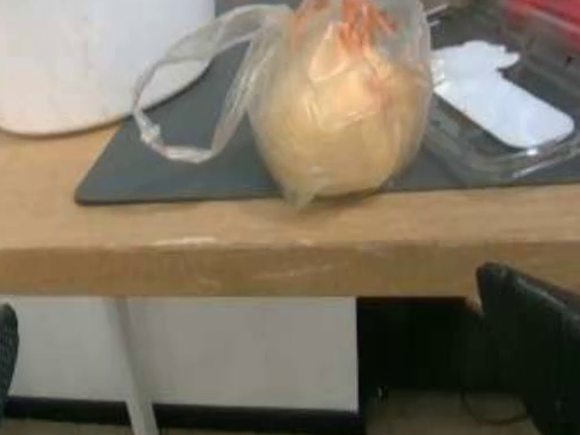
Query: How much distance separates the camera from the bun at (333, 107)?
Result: 247 mm
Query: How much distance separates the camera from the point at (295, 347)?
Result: 1053 mm
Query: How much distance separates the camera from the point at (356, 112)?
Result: 249 mm
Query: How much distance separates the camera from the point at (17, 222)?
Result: 292 mm
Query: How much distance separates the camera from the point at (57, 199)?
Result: 308 mm
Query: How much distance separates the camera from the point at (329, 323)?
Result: 1028 mm
